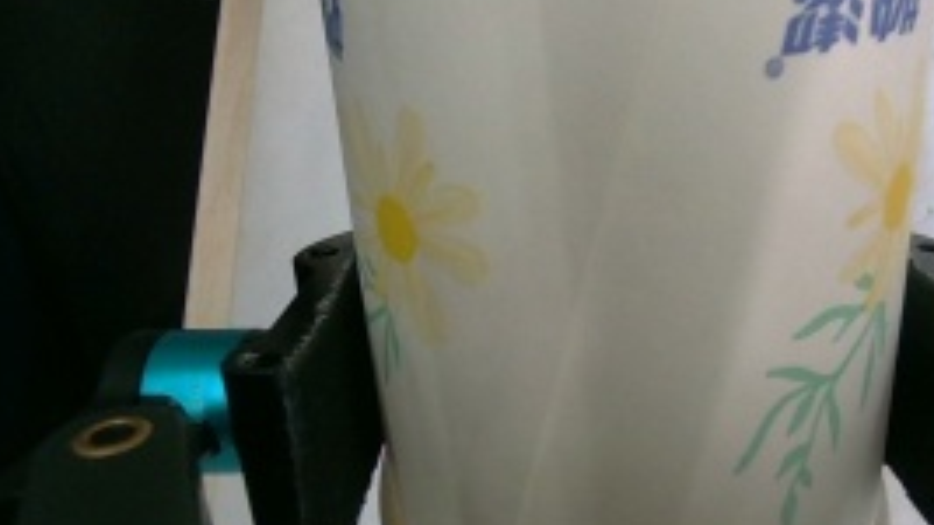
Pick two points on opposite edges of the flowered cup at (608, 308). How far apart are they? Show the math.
True size ~ 5.6 cm
Opposite edges: (369, 308), (897, 308)
Size in pixels = 897 - 369 = 528 px
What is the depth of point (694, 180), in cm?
6.4
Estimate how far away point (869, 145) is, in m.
0.069
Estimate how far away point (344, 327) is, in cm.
9.0
